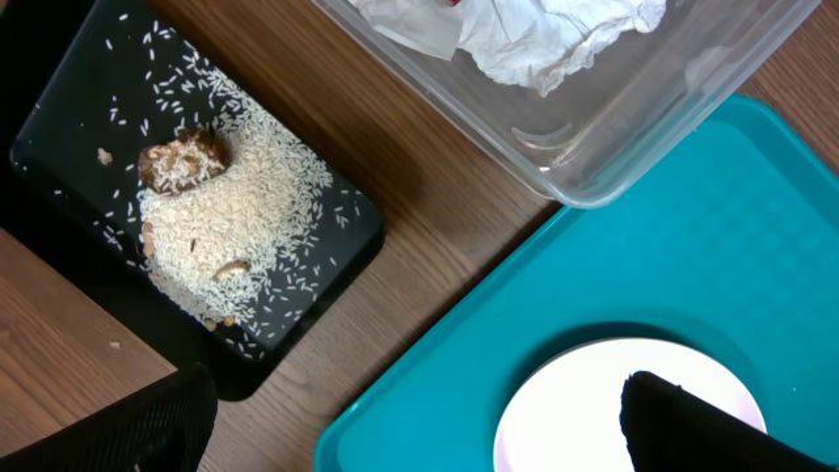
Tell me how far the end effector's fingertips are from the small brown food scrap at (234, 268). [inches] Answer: The small brown food scrap at (234, 268) is located 10.5 inches from the end effector's fingertips.
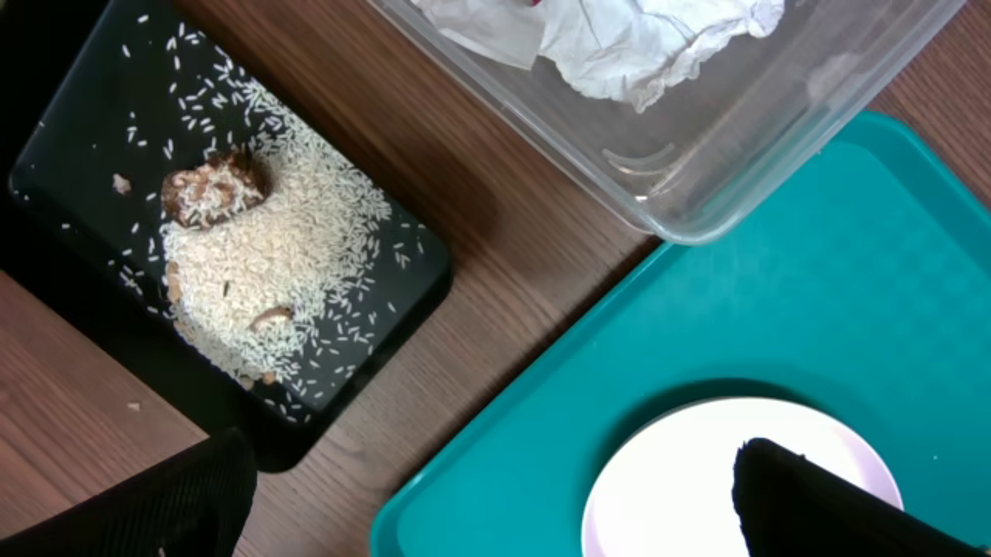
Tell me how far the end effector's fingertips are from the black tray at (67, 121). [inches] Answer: The black tray is located 14.4 inches from the end effector's fingertips.
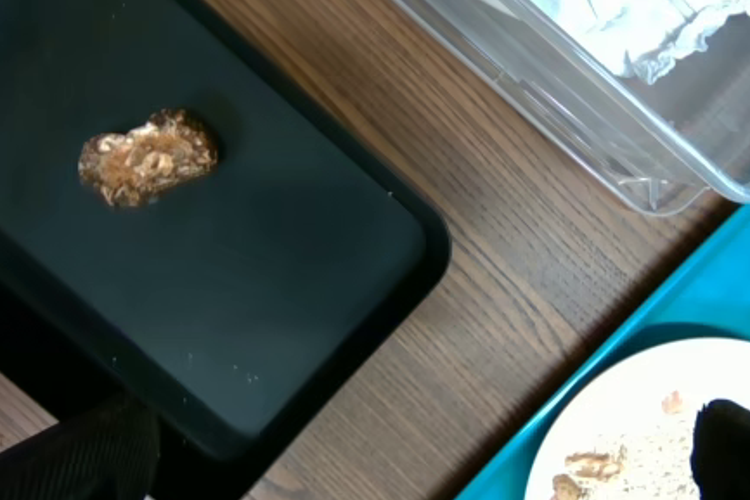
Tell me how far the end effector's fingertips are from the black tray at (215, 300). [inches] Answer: The black tray is located 9.1 inches from the end effector's fingertips.
